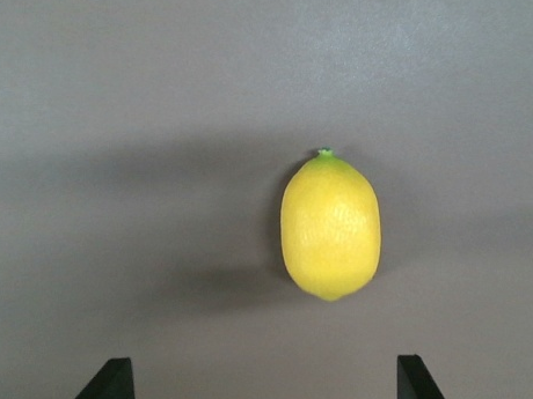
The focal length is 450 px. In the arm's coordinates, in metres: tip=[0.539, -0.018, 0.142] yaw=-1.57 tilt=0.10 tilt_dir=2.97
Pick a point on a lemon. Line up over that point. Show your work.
Lemon: pixel (330, 218)
Where the gripper would land: (279, 256)
Offset right in the picture ≈ 0.030 m
Offset up in the picture ≈ 0.029 m
Picture right, in the arm's axes = (cos(yaw), sin(yaw)) = (cos(-1.57), sin(-1.57)) = (0.001, -1.000)
Picture up, in the arm's axes = (-sin(yaw), cos(yaw)) = (1.000, 0.001)
Move = offset right × picture right + offset up × picture up = 0.030 × (0.001, -1.000) + 0.029 × (1.000, 0.001) = (0.029, -0.030) m
Goal = tip + move = (0.539, -0.018) + (0.029, -0.030) = (0.568, -0.048) m
Distance to move = √(0.029² + (-0.030)²) = 0.042 m
Lined up before moving (within 0.02 m)? 0.042 ≥ 0.02, so no
